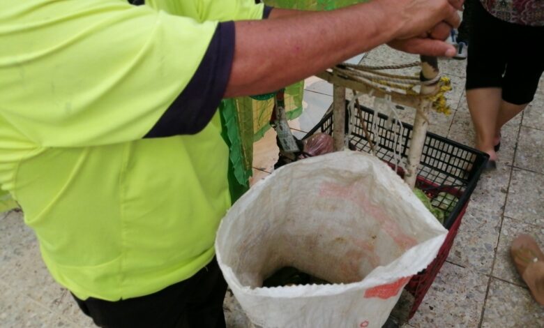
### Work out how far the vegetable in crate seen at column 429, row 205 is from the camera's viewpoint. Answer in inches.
roughly 69.5 in

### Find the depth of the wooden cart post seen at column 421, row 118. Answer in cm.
roughly 138.6 cm

